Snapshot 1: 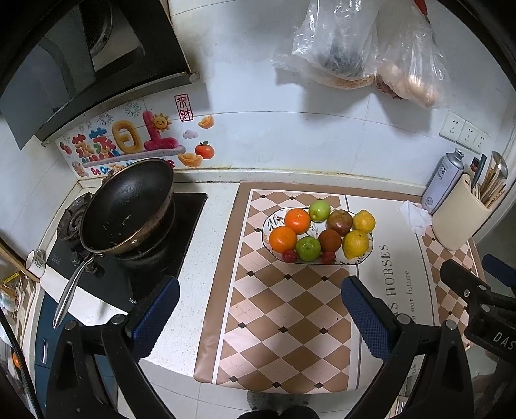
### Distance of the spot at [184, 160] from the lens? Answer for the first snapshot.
0.576 m

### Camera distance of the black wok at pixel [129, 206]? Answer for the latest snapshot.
0.489 m

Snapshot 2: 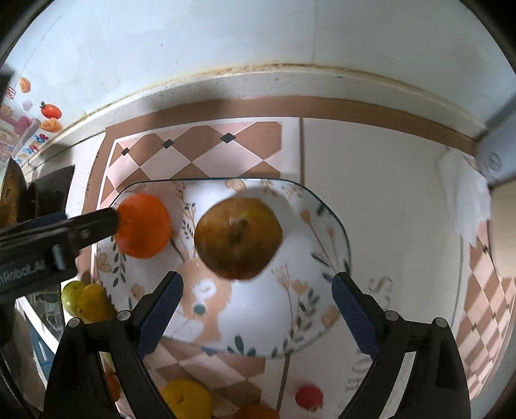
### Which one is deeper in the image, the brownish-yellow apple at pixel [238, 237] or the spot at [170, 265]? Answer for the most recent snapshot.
the spot at [170, 265]

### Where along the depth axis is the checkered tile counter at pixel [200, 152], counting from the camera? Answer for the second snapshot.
0.211 m

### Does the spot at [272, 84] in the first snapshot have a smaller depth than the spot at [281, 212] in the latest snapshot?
no

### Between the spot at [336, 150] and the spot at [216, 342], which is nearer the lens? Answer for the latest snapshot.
the spot at [216, 342]

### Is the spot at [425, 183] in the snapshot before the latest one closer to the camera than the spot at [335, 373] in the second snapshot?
no

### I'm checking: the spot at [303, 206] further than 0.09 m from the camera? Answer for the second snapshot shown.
yes

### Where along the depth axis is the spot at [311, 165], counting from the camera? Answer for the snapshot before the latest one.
0.542 m

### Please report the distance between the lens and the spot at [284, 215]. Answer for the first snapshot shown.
0.494 m

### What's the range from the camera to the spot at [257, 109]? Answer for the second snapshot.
0.210 m

